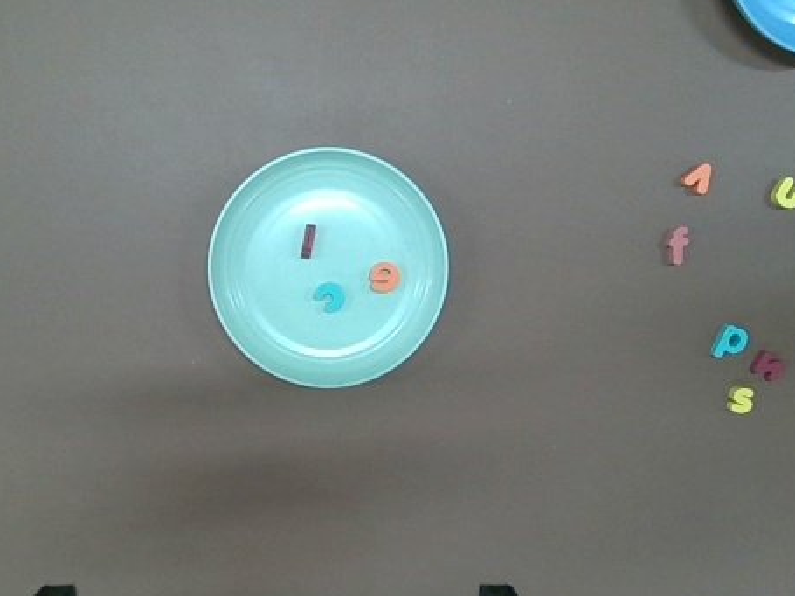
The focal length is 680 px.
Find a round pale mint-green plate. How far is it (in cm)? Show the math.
Position in the image: (371, 214)
Endpoints: (208, 267), (448, 267)
Apparent size = 448 - 208 = 240 px
Real size: about 19.8 cm
Depth = focal length * real size / apparent size = 680 * 19.8 / 240 = 56.1 cm
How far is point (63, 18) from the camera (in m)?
0.535
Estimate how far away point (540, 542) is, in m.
0.638
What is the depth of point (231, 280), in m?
0.565
